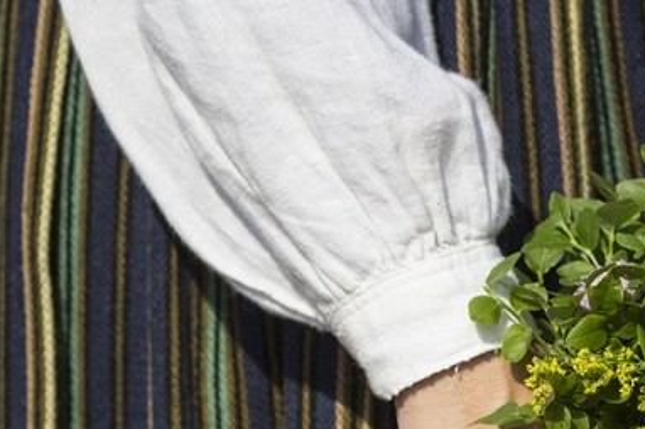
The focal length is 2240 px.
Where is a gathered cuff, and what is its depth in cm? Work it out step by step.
Pixel: (417, 318)
Opposite edges: (355, 358), (502, 257)
Span in pixels = sqrt((502 - 355)**2 + (358 - 257)**2) = 178 px
Physical span ~ 7.4 cm
Distance from the camera = focal length * physical span / span in pixels = 2240 * 7.4 / 178 = 93.1 cm
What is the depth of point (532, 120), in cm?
103.6
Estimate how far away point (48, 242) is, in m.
1.091
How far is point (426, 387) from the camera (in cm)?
93.8
